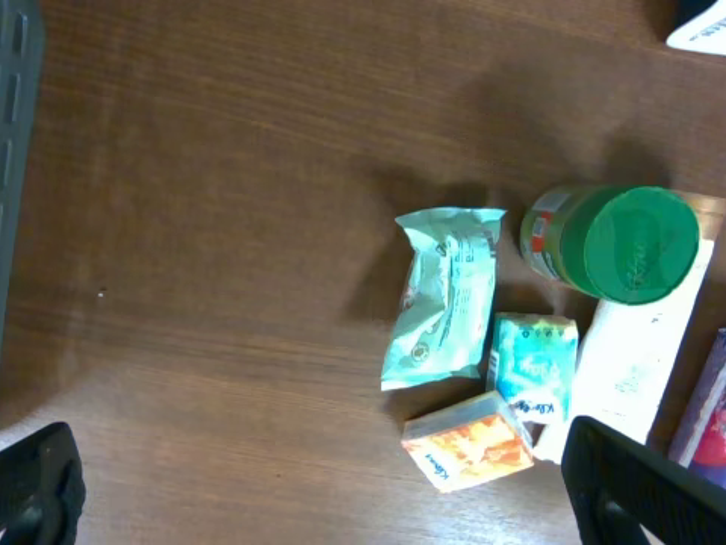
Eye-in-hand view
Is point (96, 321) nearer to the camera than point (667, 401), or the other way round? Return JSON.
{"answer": "point (96, 321)"}
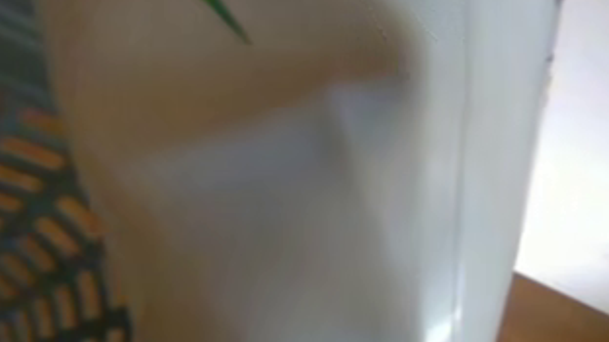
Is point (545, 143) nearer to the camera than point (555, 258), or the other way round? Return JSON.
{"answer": "point (545, 143)"}
